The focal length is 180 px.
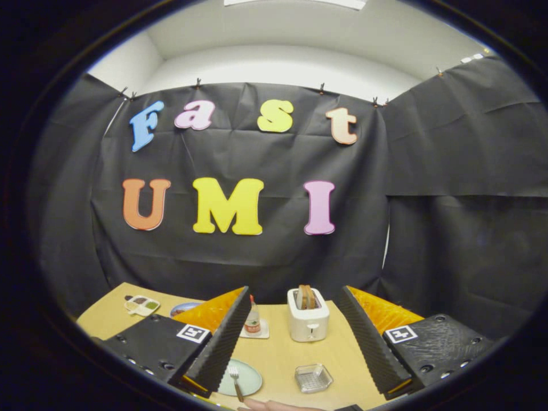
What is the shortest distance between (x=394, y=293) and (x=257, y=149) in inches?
43.26

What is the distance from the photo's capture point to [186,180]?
84.5 centimetres

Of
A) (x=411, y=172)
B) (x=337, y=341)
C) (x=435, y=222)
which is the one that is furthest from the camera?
(x=411, y=172)

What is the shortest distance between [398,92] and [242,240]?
1.666m

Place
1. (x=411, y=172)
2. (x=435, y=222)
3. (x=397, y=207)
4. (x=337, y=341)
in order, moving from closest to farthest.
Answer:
1. (x=337, y=341)
2. (x=435, y=222)
3. (x=411, y=172)
4. (x=397, y=207)

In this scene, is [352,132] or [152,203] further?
[352,132]

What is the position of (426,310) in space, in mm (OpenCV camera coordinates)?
(627, 524, 442)

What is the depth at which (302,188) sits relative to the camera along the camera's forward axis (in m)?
0.877

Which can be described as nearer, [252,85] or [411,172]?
[411,172]

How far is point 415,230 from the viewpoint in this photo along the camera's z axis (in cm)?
64.1

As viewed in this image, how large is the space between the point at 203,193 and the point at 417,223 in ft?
3.329

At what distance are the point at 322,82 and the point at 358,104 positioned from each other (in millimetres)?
307

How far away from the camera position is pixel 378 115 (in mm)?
886

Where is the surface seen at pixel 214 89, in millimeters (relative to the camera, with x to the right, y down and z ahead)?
(-411, -838, 892)

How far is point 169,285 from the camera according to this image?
0.793 metres

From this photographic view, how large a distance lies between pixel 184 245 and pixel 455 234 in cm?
118.5

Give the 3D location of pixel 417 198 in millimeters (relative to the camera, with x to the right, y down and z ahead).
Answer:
(643, -39, 646)

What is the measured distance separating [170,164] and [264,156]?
1.672 ft

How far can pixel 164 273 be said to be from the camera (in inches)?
31.36

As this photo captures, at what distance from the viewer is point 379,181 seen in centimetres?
85.8

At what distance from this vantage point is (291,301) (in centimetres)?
53.4

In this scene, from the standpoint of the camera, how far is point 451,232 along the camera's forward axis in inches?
17.03

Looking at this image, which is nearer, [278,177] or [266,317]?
[266,317]
